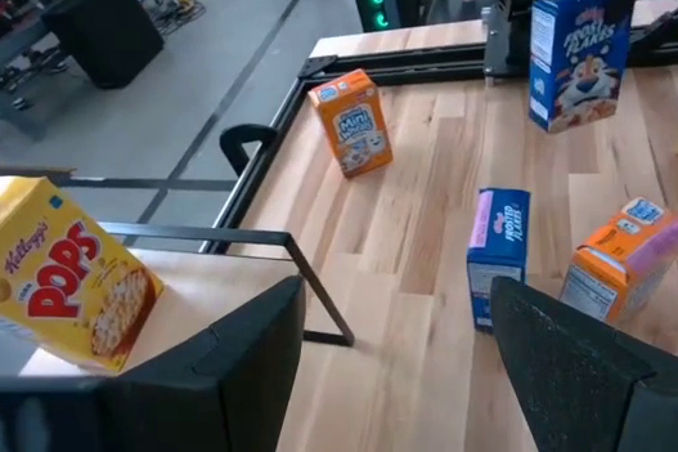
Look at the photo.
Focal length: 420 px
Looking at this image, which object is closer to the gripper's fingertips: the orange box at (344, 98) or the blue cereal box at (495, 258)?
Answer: the blue cereal box
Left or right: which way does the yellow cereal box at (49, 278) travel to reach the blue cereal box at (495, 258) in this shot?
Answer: right
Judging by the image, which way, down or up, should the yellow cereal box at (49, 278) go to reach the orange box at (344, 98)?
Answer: up
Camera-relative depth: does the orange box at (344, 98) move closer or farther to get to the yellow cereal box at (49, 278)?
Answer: closer
